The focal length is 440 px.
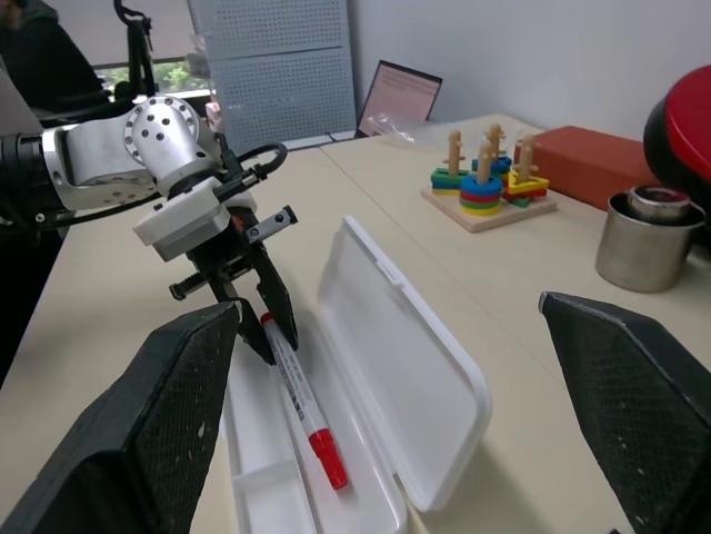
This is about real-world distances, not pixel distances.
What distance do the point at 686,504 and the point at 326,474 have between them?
0.235 metres

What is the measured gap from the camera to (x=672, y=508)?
0.204 feet

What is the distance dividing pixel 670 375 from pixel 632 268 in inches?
16.21

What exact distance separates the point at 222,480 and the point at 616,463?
250mm

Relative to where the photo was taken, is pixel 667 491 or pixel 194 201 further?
pixel 194 201

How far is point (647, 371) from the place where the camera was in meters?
0.067

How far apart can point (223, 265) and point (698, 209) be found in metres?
0.408

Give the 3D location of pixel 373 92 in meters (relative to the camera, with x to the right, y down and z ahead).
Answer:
(0.075, -0.546, 1.345)

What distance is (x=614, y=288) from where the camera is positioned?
16.89 inches

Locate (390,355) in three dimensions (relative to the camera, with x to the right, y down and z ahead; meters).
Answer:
(0.026, 0.055, 0.280)

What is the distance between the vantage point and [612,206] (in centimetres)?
42.3

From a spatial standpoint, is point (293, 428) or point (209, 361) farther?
point (293, 428)

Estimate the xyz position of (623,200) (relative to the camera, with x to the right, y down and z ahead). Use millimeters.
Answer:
(271, -68, 427)

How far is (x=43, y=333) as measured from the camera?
396 millimetres

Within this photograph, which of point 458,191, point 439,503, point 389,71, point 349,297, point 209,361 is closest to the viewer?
point 209,361

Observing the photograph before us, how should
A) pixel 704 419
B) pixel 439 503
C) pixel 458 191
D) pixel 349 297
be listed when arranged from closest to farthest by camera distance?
1. pixel 704 419
2. pixel 439 503
3. pixel 349 297
4. pixel 458 191

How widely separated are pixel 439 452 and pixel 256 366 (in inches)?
6.54

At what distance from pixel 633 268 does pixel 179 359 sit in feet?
1.477

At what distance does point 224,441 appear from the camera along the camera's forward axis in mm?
287

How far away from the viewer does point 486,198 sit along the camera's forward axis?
52.0cm

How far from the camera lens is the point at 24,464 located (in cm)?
28.6

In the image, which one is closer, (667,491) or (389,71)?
(667,491)

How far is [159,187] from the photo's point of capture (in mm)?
306
